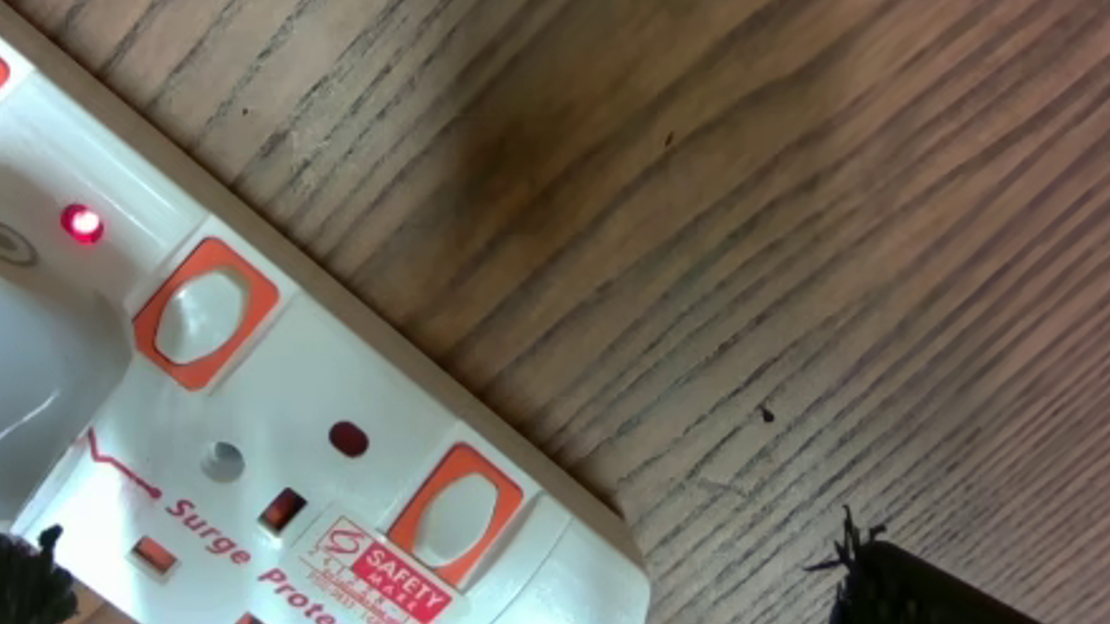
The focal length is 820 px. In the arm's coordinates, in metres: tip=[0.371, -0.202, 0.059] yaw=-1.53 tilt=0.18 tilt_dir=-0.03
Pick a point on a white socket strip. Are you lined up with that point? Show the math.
White socket strip: pixel (312, 514)
Going straight down, the gripper lands at: (444, 416)
Offset right in the image ≈ -0.023 m
Offset up in the image ≈ -0.015 m
Image right, in the arm's axes = (cos(yaw), sin(yaw)) = (cos(-1.53), sin(-1.53)) = (0.041, -0.999)
Image up, in the arm's axes = (-sin(yaw), cos(yaw)) = (0.999, 0.041)
Move = offset right * image right + offset up * image up = -0.023 * (0.041, -0.999) + (-0.015) * (0.999, 0.041) = (-0.016, 0.022) m
New position = tip + move = (0.371, -0.202) + (-0.016, 0.022) = (0.355, -0.180) m
Distance to move = sqrt((-0.016)^2 + 0.022^2) = 0.027 m
Lined up (within 0.02 m)? 0.027 >= 0.02, so no
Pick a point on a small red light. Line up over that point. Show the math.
Small red light: pixel (82, 221)
Going straight down, the gripper lands at: (444, 416)
Offset right in the image ≈ -0.058 m
Offset up in the image ≈ 0.034 m
Image right, in the arm's axes = (cos(yaw), sin(yaw)) = (cos(-1.53), sin(-1.53)) = (0.041, -0.999)
Image up, in the arm's axes = (-sin(yaw), cos(yaw)) = (0.999, 0.041)
Move = offset right * image right + offset up * image up = -0.058 * (0.041, -0.999) + 0.034 * (0.999, 0.041) = (0.032, 0.059) m
New position = tip + move = (0.371, -0.202) + (0.032, 0.059) = (0.403, -0.143) m
Distance to move = sqrt(0.032^2 + 0.059^2) = 0.067 m
Lined up before moving (within 0.02 m)? 0.067 >= 0.02, so no
